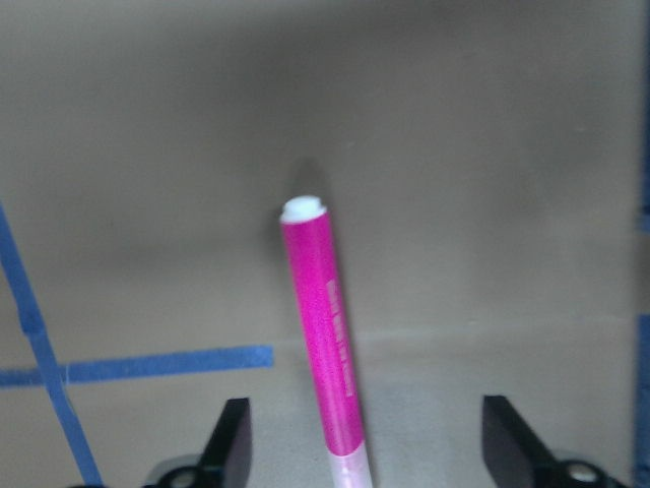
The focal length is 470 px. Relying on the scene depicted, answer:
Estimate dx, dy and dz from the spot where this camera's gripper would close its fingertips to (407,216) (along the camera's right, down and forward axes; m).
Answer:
(0.021, -0.070, 0.035)

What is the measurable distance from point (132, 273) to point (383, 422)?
0.14 meters

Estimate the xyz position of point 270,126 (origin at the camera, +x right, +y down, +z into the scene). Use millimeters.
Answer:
(-24, -50, 197)

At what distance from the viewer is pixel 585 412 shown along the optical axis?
0.22 m

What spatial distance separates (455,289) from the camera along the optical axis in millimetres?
203

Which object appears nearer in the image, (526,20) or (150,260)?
(526,20)

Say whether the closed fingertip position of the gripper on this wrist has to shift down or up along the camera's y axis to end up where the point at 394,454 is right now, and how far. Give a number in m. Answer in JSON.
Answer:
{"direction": "down", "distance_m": 0.045}

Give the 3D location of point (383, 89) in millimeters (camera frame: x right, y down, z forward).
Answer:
(22, -62, 187)

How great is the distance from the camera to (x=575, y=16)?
0.573ft

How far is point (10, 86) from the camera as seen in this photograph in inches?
7.75

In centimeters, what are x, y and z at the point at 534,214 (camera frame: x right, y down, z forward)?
(8.5, -1.3, 19.3)

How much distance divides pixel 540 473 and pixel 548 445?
0.13m

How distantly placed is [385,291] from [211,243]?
3.11 inches

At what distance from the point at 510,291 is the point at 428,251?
4.0cm

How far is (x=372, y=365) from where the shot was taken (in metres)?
0.22

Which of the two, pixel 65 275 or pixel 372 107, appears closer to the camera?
pixel 372 107

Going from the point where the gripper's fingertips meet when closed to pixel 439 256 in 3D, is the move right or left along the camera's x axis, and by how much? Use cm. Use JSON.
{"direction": "right", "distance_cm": 3.5}

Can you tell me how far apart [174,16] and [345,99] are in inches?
2.97

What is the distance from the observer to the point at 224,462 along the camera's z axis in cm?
11.5

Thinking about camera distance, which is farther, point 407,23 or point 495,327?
point 495,327

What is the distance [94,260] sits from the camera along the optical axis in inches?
8.27

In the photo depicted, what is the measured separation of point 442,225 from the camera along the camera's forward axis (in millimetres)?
196

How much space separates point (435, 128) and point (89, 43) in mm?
143

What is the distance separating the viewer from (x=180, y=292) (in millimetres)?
213

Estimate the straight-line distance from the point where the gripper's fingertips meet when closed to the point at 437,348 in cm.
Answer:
6.4
